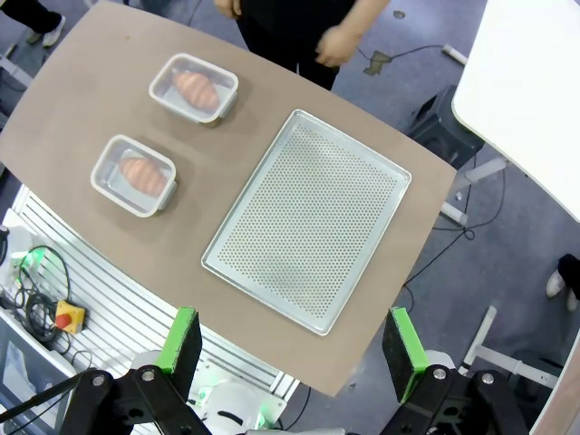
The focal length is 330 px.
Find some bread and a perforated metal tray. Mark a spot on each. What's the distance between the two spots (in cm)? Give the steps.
Bread: pixel (196, 88), depth ≈ 71.9 cm
Perforated metal tray: pixel (294, 244), depth ≈ 68.5 cm
Offset across the image ≈ 43.8 cm
Depth offset = 71.9 - 68.5 = 3.4 cm
Straight-line distance = √(offset across the image² + depth offset²) = √(43.8² + 3.4²) = 43.9 cm
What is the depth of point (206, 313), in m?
0.665
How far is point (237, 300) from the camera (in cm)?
67.0
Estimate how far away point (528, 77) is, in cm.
76.7
